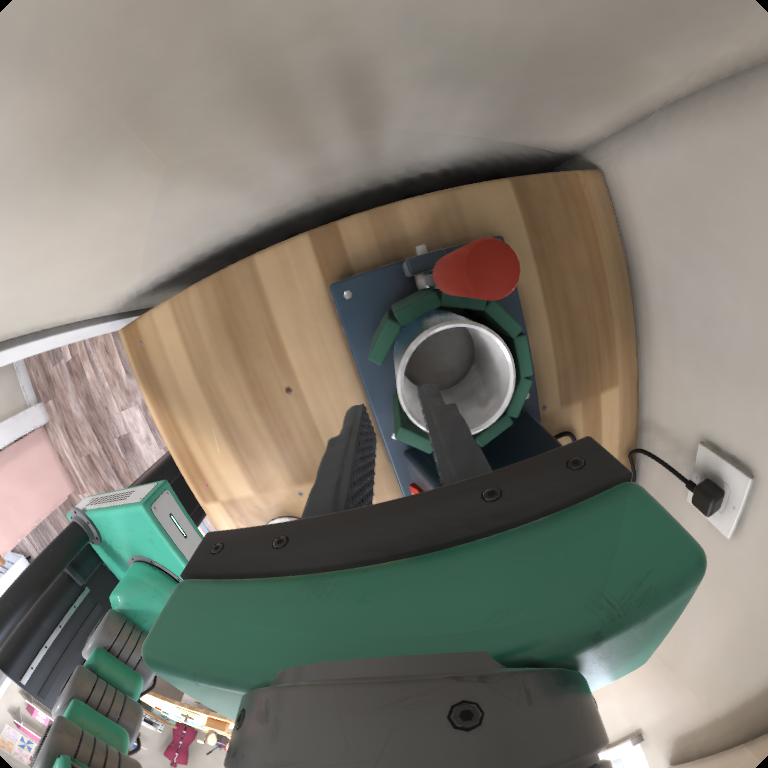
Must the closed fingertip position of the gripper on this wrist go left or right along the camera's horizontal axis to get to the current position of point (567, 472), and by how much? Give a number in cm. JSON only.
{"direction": "right", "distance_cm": 3.3}

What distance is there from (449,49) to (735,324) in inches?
11.66

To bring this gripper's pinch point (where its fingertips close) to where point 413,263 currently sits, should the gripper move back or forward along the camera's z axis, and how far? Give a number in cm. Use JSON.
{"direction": "forward", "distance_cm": 4.2}

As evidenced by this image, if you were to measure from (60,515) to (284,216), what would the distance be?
3358mm

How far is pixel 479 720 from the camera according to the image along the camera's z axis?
0.064 feet

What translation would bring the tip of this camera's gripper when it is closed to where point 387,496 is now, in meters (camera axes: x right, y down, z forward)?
(-0.003, 0.117, 0.184)

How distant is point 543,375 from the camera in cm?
32.4

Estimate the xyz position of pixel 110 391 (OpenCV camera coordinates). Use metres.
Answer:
(-1.463, 0.040, 1.288)

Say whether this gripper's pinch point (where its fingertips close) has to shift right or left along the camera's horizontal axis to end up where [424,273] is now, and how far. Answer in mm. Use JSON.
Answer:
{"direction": "right", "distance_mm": 24}

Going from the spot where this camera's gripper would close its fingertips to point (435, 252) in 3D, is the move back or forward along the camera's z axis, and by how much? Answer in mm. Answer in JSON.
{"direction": "forward", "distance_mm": 39}

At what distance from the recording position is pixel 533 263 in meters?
0.289

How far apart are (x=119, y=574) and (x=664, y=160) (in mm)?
1051

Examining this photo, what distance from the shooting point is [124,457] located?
1406mm

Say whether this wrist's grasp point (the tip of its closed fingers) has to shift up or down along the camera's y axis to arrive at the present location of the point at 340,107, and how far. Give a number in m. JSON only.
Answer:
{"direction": "up", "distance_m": 0.169}

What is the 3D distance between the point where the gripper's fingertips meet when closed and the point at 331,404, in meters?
0.162

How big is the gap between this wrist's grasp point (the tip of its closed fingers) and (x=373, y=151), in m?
0.199

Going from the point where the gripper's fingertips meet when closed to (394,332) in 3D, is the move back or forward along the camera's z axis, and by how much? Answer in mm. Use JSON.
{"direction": "forward", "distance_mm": 19}

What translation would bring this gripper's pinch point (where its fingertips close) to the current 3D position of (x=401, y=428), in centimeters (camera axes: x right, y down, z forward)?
(0.5, 1.4, 3.9)

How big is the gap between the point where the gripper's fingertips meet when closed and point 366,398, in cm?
14.9

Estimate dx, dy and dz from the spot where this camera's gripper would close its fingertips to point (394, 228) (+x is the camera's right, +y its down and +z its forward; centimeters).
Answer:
(0.3, -16.5, 9.7)
